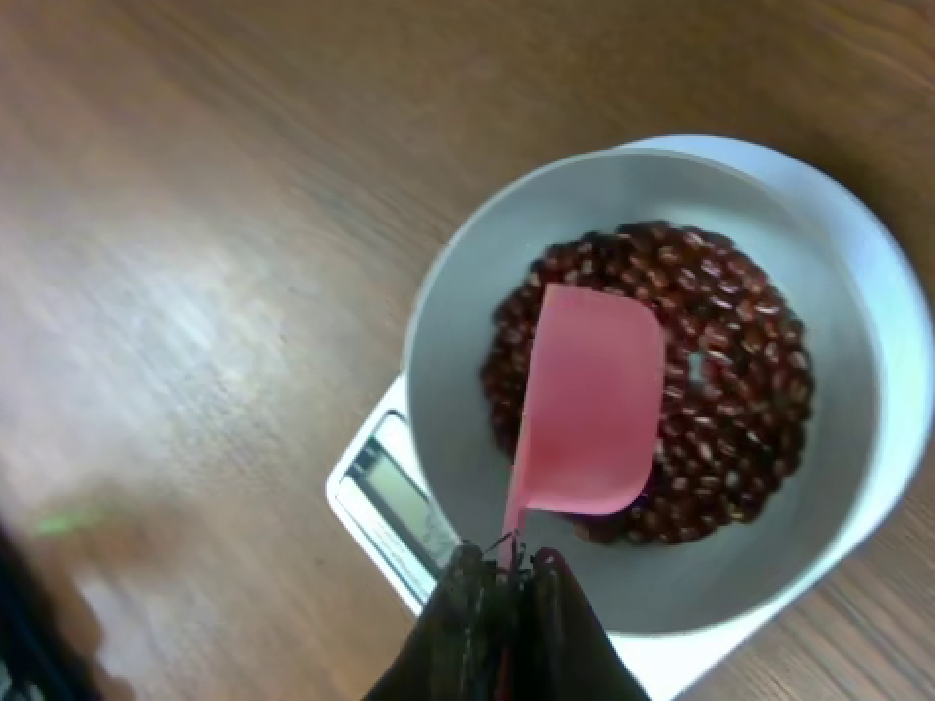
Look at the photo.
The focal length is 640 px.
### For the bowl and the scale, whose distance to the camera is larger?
scale

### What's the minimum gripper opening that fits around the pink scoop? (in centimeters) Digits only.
2.6

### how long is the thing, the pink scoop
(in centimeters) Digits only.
4.2

